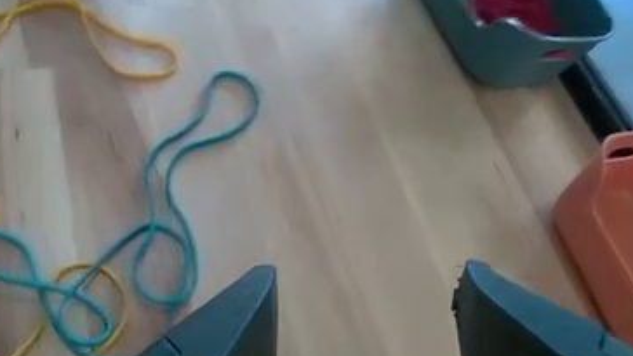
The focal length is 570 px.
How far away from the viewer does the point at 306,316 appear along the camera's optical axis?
267 mm

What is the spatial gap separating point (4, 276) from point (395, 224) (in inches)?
7.53

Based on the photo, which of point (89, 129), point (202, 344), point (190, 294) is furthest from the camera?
point (89, 129)

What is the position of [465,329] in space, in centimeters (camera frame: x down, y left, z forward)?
(2.6, -2.5, 9.6)

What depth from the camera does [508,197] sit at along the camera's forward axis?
35.4 cm

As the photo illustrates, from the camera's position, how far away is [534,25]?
41.9cm

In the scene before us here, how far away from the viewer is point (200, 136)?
0.991ft

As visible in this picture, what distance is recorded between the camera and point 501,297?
3.39 inches

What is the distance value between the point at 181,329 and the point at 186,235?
0.20m

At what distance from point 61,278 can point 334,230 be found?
133mm

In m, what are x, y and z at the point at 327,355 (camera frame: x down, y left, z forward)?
(0.082, -0.005, 0.259)

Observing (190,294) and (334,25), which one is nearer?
(190,294)

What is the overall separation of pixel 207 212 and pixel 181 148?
3.9cm

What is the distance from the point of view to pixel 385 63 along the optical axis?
38.4 centimetres

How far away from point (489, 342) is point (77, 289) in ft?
0.65

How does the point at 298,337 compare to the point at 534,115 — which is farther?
the point at 534,115

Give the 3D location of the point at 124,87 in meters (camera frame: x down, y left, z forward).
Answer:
(-0.048, 0.103, 0.303)

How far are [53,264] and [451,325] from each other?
0.19m

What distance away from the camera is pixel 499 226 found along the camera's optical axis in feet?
1.11

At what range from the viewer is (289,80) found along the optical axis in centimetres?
34.5

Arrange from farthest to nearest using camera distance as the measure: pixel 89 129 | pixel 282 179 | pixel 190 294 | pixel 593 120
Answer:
pixel 593 120 > pixel 282 179 > pixel 89 129 > pixel 190 294

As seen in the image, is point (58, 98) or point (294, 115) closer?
point (58, 98)

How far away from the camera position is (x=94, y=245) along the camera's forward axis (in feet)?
0.82
